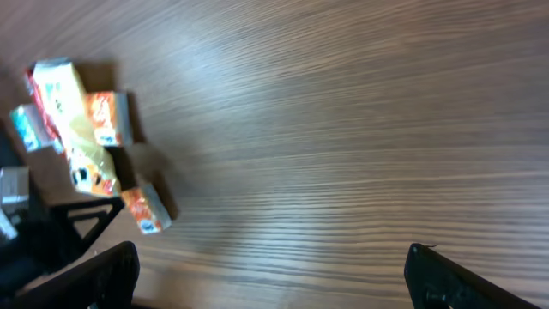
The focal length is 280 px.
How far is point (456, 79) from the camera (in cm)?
23.1
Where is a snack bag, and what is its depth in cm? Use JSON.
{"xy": [105, 103], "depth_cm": 37.0}
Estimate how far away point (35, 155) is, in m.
0.534
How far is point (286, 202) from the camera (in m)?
0.336
